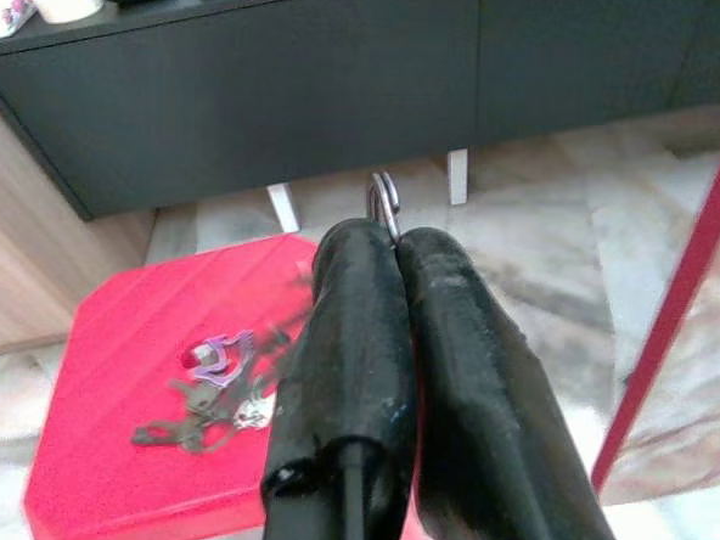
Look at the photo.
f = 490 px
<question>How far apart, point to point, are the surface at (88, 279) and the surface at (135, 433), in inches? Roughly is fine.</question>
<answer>26</answer>
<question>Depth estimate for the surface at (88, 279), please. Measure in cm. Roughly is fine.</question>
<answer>93</answer>
